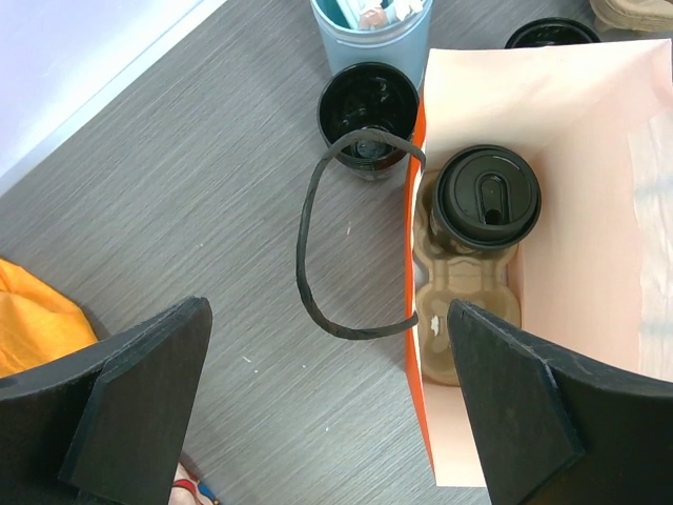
1. What is the depth gap between the gripper fingertips and the black round cup near 487,199, along the approach direction only (inches)? A rough figure will do.
~6in
2. Quick one: lateral offset from the jaws to the black round cup near 487,199 (inches)? A rough figure will do.
5in to the right
